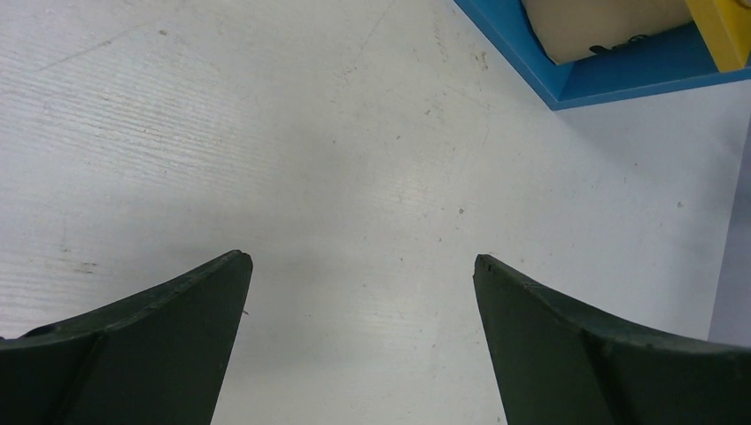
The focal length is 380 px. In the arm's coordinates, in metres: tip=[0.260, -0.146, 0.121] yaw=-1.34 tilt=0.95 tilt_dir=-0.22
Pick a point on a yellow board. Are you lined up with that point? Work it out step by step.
Yellow board: pixel (716, 24)
Where the gripper would land if lowered straight down: (276, 233)
Offset right in the picture ≈ 0.223 m
Offset up in the picture ≈ 0.128 m
Picture right, in the arm's axes = (cos(yaw), sin(yaw)) = (cos(-1.34), sin(-1.34)) = (0.229, -0.973)
Picture up, in the arm's axes = (-sin(yaw), cos(yaw)) = (0.973, 0.229)
Move = offset right * picture right + offset up * picture up = 0.223 * (0.229, -0.973) + 0.128 * (0.973, 0.229) = (0.176, -0.188) m
New position = tip + move = (0.260, -0.146) + (0.176, -0.188) = (0.436, -0.334) m
Distance to move = sqrt(0.176^2 + (-0.188)^2) = 0.258 m
Lined up (within 0.02 m)? 0.258 >= 0.02, so no
